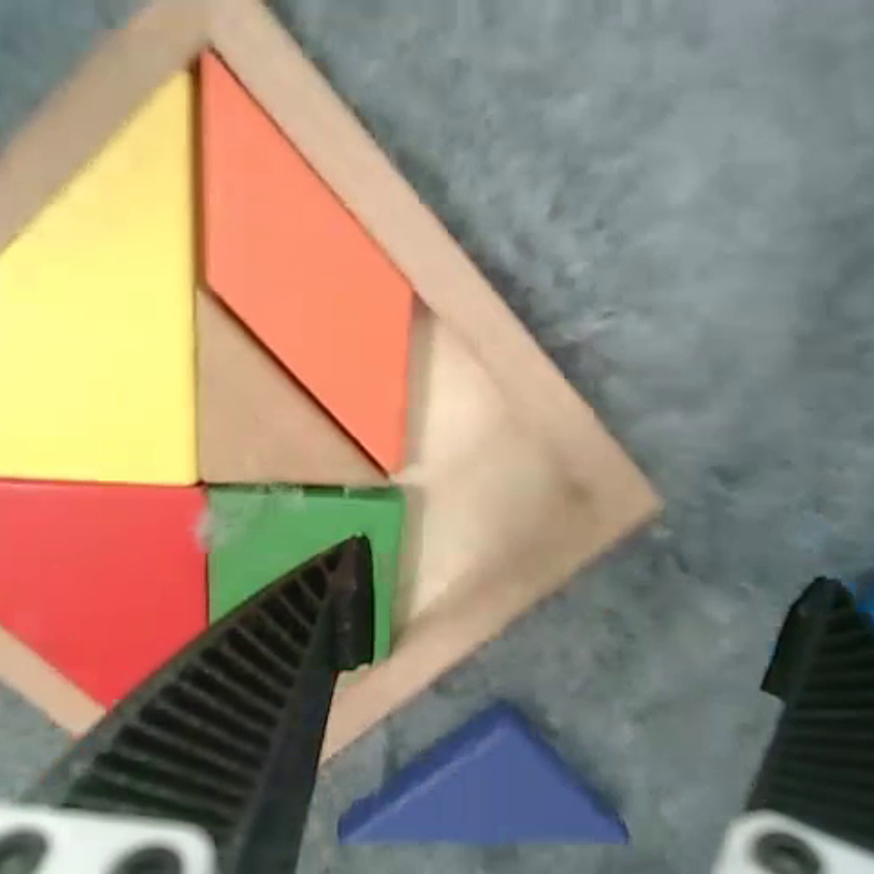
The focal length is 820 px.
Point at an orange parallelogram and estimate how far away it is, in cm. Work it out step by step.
Position in the image: (303, 275)
Endpoints: (235, 318), (352, 217)
Size in pixels = √((352 - 235)² + (318 - 217)²) = 155 px
Physical size ≈ 2.9 cm
Distance = focal length · physical size / size in pixels = 820 · 2.9 / 155 = 15.3 cm
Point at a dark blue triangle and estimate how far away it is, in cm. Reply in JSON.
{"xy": [481, 792], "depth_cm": 19.1}
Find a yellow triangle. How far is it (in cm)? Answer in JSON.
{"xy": [73, 365], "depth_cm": 15.5}
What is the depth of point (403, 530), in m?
0.173
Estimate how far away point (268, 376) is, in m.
0.159
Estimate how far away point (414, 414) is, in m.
0.166
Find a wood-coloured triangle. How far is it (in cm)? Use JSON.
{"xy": [264, 410], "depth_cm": 16.2}
